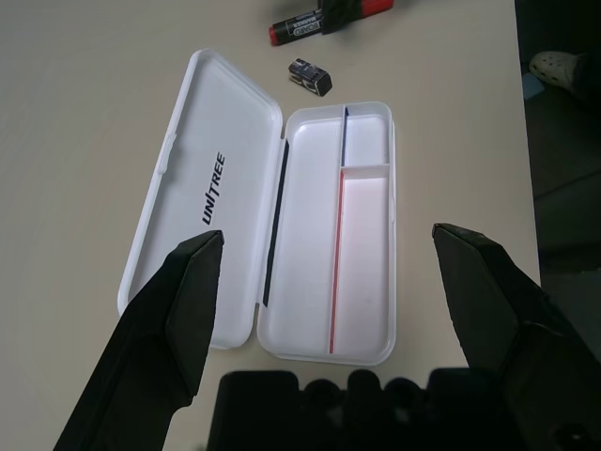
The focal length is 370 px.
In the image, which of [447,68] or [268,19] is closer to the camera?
[447,68]

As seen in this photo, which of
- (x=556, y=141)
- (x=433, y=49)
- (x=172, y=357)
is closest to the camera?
(x=172, y=357)

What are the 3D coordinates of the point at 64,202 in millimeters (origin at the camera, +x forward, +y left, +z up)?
(350, 226, 24)

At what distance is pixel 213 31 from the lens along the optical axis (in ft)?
1.335

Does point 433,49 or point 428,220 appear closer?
point 428,220

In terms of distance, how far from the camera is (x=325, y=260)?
0.256 m

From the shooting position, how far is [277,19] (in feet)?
1.278

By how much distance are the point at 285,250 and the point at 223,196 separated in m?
0.058

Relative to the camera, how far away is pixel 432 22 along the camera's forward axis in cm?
33.1

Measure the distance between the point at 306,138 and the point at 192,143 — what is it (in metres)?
0.103

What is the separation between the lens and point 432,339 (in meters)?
0.221

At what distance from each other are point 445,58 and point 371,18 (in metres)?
0.091

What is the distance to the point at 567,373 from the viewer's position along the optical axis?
0.217 feet

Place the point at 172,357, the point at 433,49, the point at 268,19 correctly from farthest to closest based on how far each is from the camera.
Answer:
the point at 268,19
the point at 433,49
the point at 172,357

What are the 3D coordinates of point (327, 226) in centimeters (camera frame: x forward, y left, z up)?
(26.6, -1.9, 0.1)

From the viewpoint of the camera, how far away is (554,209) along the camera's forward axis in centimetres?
41.8

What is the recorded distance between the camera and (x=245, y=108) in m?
0.283

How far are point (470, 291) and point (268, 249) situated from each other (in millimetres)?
178

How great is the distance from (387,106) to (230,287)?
18.3 centimetres

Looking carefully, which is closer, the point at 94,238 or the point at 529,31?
the point at 94,238

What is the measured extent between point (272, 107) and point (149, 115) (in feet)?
0.493

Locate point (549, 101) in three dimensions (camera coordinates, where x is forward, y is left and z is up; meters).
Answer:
(1.145, -0.775, 0.396)

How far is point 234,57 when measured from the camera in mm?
380
